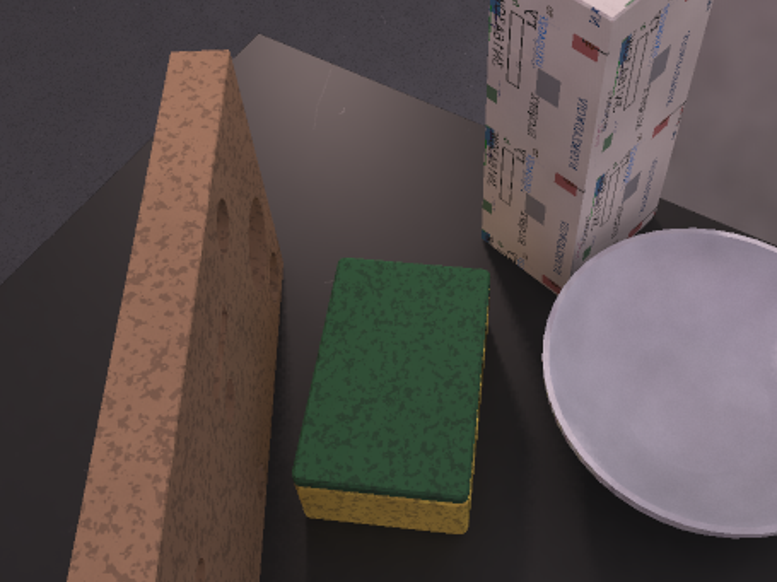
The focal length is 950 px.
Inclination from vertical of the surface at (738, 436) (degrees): 90
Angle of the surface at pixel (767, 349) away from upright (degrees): 62
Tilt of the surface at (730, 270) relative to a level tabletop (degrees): 51
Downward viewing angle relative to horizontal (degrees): 57
